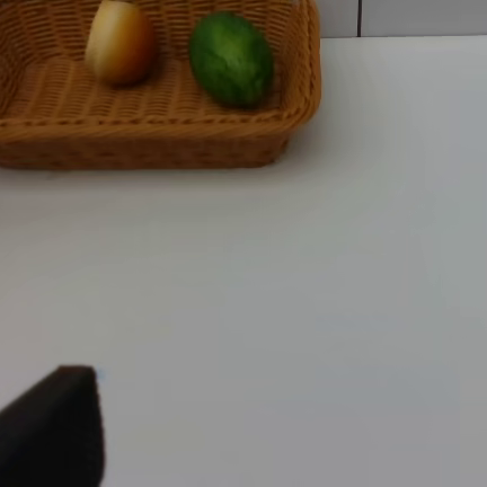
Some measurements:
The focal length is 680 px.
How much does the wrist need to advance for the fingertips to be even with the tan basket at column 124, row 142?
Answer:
The tan basket: 39.2 centimeters.
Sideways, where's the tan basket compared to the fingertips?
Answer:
Approximately 14.3 centimeters to the left.
